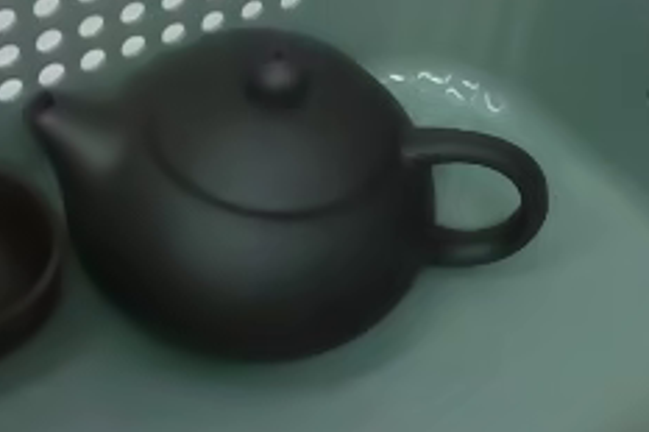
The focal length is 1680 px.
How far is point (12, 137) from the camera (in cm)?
38.2
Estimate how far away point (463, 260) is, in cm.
39.8
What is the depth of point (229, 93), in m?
0.360
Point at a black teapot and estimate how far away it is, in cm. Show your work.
Position in the image: (274, 221)
Endpoints: (83, 255), (456, 131)
Apparent size = √((456 − 83)² + (255 − 131)²) = 393 px
True size ≈ 8.7 cm
Distance = focal length × true size ÷ apparent size = 1680 × 8.7 ÷ 393 = 37.2 cm
